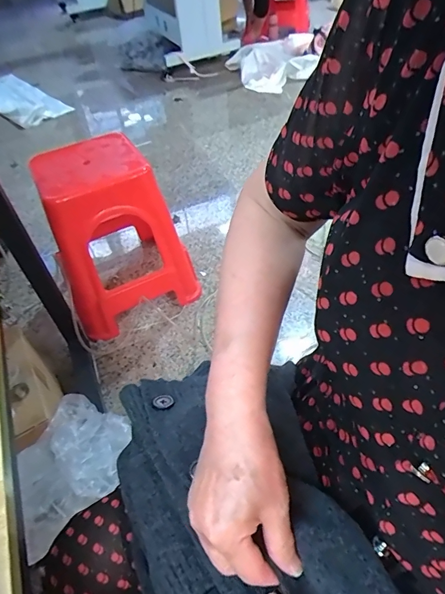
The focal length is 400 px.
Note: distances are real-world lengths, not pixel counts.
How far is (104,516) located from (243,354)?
256 mm

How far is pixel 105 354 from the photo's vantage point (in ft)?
4.272

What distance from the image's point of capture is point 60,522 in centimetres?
85.8

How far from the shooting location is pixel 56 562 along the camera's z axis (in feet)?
1.282

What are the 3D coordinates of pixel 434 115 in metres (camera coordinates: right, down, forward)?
(0.084, -0.072, 0.159)

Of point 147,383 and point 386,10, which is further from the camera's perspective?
point 147,383

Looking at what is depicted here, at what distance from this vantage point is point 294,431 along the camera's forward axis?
1.135 ft

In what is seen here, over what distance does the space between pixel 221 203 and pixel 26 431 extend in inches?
50.83

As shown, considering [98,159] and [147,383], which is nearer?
[147,383]

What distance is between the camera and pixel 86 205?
1061mm

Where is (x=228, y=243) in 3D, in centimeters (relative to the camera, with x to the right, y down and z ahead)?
(0.5, -4.6, 34.6)

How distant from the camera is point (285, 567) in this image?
0.890ft

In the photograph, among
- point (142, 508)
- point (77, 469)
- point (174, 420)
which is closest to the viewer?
point (142, 508)

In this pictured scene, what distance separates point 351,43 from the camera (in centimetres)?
20.6

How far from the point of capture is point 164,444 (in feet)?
1.192

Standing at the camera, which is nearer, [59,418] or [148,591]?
[148,591]

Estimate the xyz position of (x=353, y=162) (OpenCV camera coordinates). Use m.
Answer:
(0.075, -0.077, 0.228)

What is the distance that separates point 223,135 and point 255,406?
2.281 m

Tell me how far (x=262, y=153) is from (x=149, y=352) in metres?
1.361

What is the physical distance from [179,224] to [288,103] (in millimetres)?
1355

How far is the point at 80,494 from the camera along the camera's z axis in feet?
2.701

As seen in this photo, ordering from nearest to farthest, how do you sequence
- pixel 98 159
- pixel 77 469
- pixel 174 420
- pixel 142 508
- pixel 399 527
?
pixel 399 527 < pixel 142 508 < pixel 174 420 < pixel 77 469 < pixel 98 159

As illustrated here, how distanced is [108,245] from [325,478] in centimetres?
157.2
